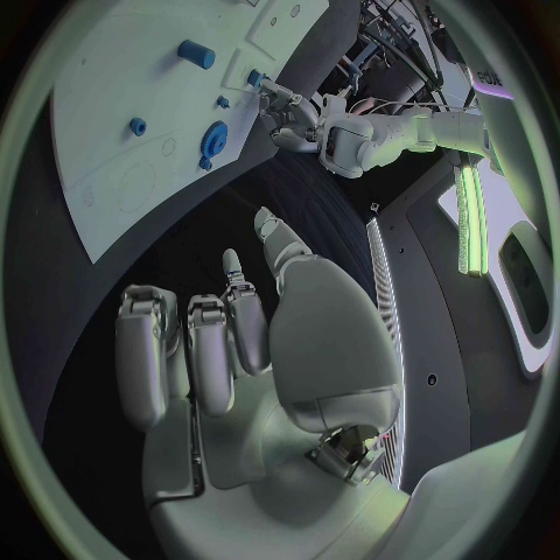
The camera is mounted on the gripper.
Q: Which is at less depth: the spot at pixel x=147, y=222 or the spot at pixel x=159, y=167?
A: The spot at pixel x=159, y=167.
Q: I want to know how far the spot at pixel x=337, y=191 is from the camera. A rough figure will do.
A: 2360 millimeters.
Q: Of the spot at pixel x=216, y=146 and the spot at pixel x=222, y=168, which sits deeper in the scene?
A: The spot at pixel x=222, y=168.
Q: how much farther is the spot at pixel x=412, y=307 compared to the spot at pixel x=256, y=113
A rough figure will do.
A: 972 millimeters.
